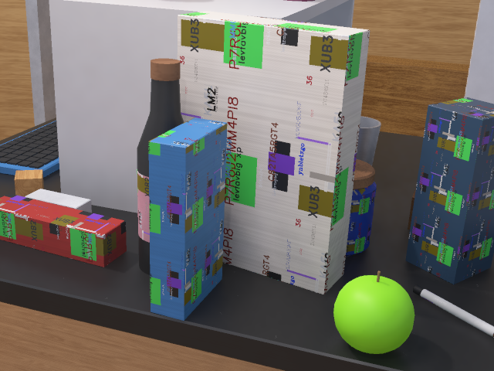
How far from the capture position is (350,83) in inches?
24.98

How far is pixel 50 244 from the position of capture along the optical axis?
759 mm

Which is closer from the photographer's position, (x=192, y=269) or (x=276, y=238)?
(x=192, y=269)

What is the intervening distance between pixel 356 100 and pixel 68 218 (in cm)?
35.3

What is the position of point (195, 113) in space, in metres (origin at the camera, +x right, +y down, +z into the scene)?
(-0.056, -0.078, 0.719)

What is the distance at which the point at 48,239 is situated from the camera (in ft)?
2.487

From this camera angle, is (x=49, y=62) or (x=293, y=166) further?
(x=49, y=62)

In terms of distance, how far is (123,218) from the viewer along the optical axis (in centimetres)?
86.4

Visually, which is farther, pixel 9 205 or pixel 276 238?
pixel 9 205

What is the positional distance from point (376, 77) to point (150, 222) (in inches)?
107.67

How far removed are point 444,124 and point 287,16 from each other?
218 mm

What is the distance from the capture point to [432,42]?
3.480m

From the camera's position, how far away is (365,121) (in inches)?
38.14

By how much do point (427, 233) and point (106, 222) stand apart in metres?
0.366

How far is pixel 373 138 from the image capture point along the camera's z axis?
3.045ft

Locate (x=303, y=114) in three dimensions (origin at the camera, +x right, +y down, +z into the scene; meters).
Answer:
(0.056, -0.070, 0.652)

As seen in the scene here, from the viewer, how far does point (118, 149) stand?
858mm

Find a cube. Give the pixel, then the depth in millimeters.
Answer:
(28, 182), 886 millimeters
